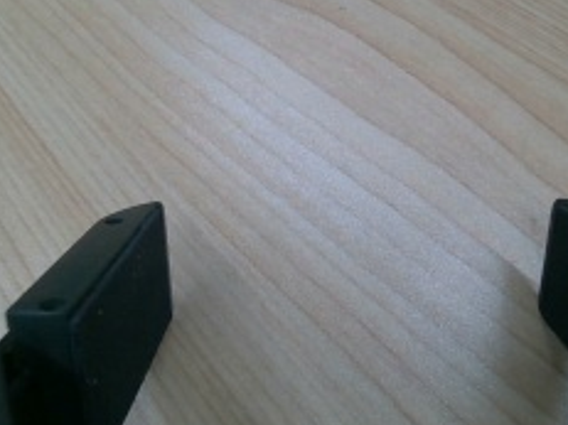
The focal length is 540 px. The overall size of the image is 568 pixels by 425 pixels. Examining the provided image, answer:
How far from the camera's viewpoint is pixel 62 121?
129mm

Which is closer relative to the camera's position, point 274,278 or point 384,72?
point 274,278

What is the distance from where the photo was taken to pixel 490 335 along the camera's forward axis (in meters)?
0.102

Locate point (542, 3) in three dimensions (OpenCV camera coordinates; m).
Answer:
(0.072, -0.058, 0.143)

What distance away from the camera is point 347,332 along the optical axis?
10.3 centimetres

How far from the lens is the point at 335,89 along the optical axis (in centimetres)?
13.1

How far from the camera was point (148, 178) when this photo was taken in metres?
0.121

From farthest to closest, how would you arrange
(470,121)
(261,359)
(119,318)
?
(470,121) > (261,359) > (119,318)

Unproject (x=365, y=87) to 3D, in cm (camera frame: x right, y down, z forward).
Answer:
(2.0, -3.1, 13.1)

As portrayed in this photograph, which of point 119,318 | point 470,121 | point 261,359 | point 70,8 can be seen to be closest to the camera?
point 119,318

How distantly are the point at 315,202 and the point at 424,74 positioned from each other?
0.150 ft

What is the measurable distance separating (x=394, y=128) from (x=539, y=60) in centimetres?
4.5

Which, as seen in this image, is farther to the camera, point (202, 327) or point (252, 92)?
point (252, 92)

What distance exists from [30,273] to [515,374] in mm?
97

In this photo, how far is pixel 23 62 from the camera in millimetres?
138

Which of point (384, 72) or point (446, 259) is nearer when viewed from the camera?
point (446, 259)

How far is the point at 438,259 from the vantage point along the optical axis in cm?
10.9

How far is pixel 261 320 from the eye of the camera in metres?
0.105

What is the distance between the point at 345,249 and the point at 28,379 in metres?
0.066

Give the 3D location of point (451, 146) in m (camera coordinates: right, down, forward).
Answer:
(0.039, -0.015, 0.122)

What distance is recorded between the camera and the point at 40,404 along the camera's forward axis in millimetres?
63

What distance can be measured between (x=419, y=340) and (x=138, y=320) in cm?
5.3
